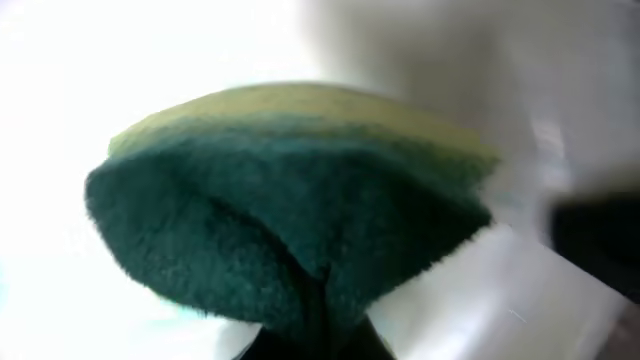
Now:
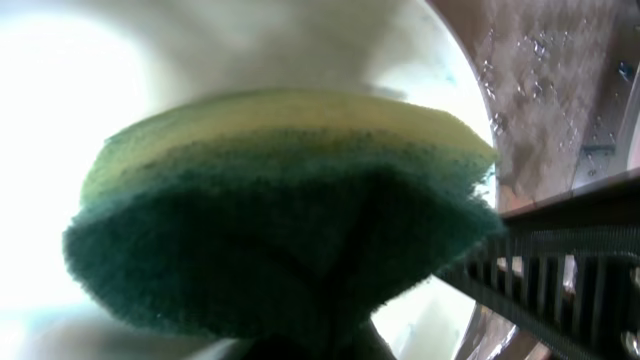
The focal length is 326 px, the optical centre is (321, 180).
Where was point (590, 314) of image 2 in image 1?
out of view
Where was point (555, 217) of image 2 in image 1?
moved
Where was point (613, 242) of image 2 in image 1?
moved
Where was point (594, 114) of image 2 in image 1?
out of view
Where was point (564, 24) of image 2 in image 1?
out of view
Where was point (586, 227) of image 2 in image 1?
moved
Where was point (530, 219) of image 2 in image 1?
moved
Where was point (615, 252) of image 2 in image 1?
moved
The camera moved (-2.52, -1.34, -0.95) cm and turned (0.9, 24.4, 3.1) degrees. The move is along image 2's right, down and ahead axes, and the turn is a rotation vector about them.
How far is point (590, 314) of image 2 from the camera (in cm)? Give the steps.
Same point in image 1: out of view, so can't triangulate
Estimated depth ≈ 10.0 cm
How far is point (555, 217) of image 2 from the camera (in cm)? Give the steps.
Same point in image 1: it moved, so can't triangulate
Estimated depth ≈ 10.1 cm
